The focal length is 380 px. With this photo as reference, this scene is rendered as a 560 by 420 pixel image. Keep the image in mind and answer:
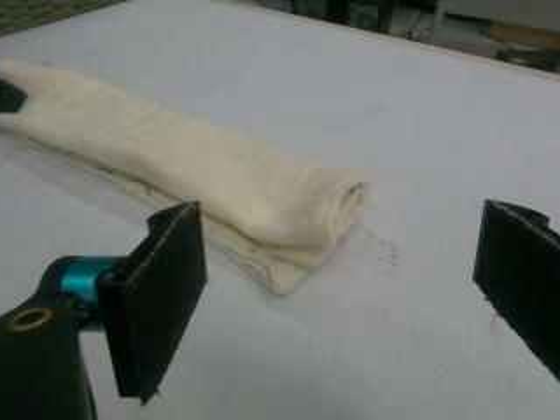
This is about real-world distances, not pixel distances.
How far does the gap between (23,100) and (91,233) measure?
0.14 metres

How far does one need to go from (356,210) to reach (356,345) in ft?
0.23

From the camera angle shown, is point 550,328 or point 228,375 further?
point 228,375

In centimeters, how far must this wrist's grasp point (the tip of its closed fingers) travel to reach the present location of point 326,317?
7.7

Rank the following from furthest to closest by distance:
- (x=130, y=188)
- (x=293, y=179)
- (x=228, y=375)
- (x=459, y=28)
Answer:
1. (x=459, y=28)
2. (x=130, y=188)
3. (x=293, y=179)
4. (x=228, y=375)

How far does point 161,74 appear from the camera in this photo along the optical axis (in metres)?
0.36

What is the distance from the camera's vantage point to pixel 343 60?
1.260ft

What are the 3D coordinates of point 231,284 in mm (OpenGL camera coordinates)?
(-23, -37, -188)

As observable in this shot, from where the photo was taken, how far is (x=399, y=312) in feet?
0.58

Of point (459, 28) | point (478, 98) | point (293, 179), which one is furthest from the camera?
point (459, 28)

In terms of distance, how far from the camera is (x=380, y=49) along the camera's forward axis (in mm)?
405

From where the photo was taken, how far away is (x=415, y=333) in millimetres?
169

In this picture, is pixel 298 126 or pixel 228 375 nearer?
pixel 228 375

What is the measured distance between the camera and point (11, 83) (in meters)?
0.29

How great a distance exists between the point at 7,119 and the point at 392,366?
29.2 centimetres

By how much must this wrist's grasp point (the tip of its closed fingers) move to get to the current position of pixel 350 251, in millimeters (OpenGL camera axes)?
(23, -16, -92)

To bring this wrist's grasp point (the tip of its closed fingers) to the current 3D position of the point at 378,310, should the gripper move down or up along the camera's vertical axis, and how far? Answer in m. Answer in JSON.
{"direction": "down", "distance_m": 0.041}

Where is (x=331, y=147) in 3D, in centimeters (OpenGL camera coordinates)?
(3.7, 4.5, -27.3)

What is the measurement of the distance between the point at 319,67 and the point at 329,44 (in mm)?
64

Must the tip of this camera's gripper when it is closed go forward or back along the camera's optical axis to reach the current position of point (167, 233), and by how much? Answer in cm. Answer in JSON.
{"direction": "back", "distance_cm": 3.1}

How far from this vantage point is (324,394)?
15.0 cm

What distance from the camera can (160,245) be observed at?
0.08 m

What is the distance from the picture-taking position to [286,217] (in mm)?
195

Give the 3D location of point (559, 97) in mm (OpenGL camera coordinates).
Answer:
(256, 104, -332)

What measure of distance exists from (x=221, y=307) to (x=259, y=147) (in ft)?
0.34

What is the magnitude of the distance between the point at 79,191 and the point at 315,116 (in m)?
0.18

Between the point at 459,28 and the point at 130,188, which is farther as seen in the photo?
the point at 459,28
